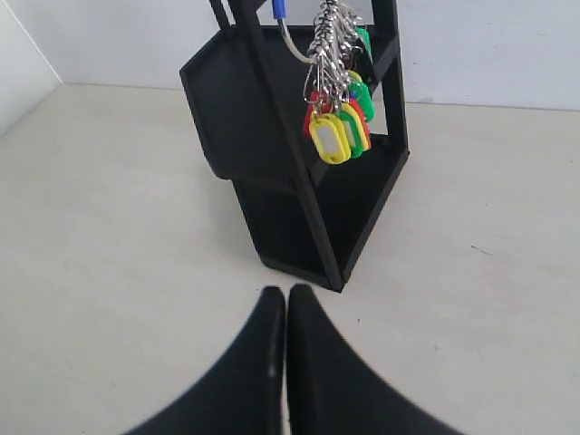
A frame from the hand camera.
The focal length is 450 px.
Q1. i need the depth for point (x=440, y=111)
(in centimeters) Use a full sentence.
A1. Seen from the camera, point (x=440, y=111) lies at a depth of 64.0 cm.

Q2. What is the distance between the pale table seen at (x=109, y=271) and point (x=445, y=71), measured point to point? (in centimeters) Use a full sentence.
A2. Measured point to point, the pale table seen at (x=109, y=271) and point (x=445, y=71) are 52.7 cm apart.

Q3. What's the spatial distance between point (x=188, y=304) and point (x=498, y=41)? (in centimeters) Use a full sentence.
A3. Point (x=188, y=304) and point (x=498, y=41) sit about 48.9 cm from each other.

Q4. Report the depth value at point (x=549, y=72). (in centimeters) Use a full sentence.
A4. The depth of point (x=549, y=72) is 54.9 cm.

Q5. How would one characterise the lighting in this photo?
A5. The scene is brightly and fairly evenly lit.

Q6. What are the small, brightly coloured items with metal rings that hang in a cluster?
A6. They appear to be plastic key tags in colours such as yellow, green and red.

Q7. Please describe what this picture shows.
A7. The picture shows a black stand or rack on a pale surface with a cluster of colourful tags on metal rings hanging from it, while the dark tips of a gripper extend into view from the bottom edge.

